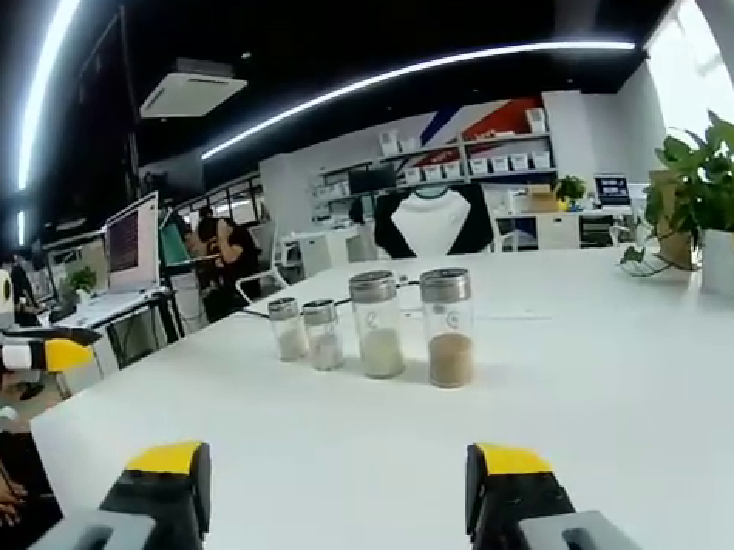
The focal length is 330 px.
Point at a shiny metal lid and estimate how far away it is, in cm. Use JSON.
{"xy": [442, 286], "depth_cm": 31.0}
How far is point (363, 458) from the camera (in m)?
0.259
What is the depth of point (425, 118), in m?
4.656
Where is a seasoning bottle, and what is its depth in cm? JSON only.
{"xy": [370, 288], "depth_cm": 36.1}
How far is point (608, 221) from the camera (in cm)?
244.7
